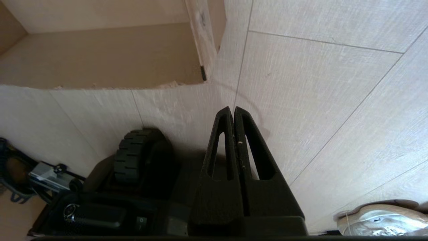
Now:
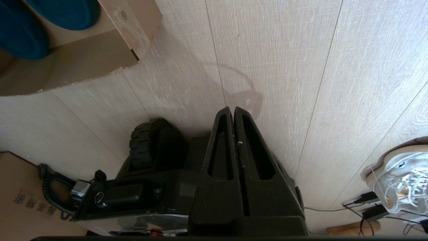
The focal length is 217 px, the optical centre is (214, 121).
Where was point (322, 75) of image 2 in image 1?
[337, 130]
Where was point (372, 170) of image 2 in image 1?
[346, 215]
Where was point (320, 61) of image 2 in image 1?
[340, 118]
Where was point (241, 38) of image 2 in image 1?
[271, 77]
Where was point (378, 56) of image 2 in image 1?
[396, 128]
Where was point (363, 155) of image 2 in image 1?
[344, 201]
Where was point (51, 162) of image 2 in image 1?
[13, 139]
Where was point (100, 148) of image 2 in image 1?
[76, 139]
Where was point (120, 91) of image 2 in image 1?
[117, 92]
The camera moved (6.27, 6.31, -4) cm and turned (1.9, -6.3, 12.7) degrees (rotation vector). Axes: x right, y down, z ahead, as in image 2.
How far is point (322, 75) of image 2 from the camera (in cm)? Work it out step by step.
Match in image 1: (337, 130)
Lens distortion: small
Corrected for the turn = (337, 130) rotated by (-1.9, 6.3, -12.7) degrees = (370, 106)
Disparity in x = 370 - 322 = 48 px
Pixels from centre = 370 - 214 = 156 px
Depth = (focal length * move right - pixels from centre * move ahead) / disparity = (217 * 6.27 - 156 * (-4)) / 48 = (1360.59 - (-624)) / 48 = 1984.59 / 48 = 41.3 cm
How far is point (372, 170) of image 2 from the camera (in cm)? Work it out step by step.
Match in image 1: (346, 215)
Lens distortion: small
Corrected for the turn = (346, 215) rotated by (-1.9, 6.3, -12.7) degrees = (404, 195)
Disparity in x = 404 - 372 = 32 px
Pixels from centre = 404 - 214 = 190 px
Depth = (focal length * move right - pixels from centre * move ahead) / disparity = (217 * 6.27 - 190 * (-4)) / 32 = (1360.59 - (-760)) / 32 = 2120.59 / 32 = 66.3 cm
